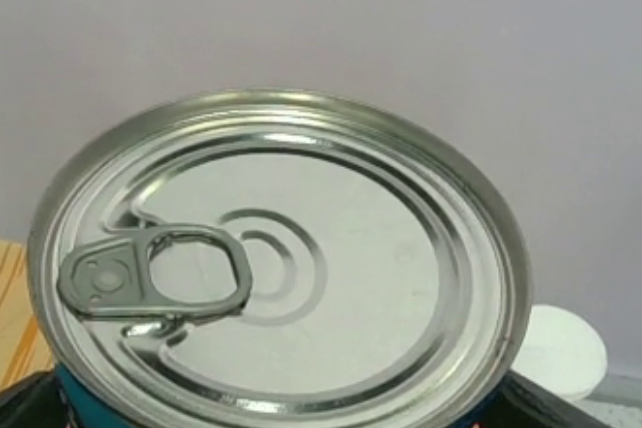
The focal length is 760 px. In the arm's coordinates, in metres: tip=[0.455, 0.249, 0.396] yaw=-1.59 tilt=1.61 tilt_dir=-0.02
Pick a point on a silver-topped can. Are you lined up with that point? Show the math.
Silver-topped can: at (280, 281)
Spot straight below the gripper: (273, 386)
Error right in the picture ~ 0.001 m
Error up in the picture ~ -0.002 m
Picture right, in the arm's axes = (cos(yaw), sin(yaw)) = (cos(-1.59), sin(-1.59)) = (-0.019, -1.000)
Picture up, in the arm's axes = (-sin(yaw), cos(yaw)) = (1.000, -0.019)
Move = error right * picture right + error up * picture up = 0.001 * (-0.019, -1.000) + (-0.002) * (1.000, -0.019) = (-0.002, -0.001) m
Target = tip + move = (0.455, 0.249) + (-0.002, -0.001) = (0.453, 0.248) m
Distance to move = sqrt((-0.002)**2 + (-0.001)**2) = 0.002 m
Lined up (within 0.02 m)? 0.002 < 0.02, so yes
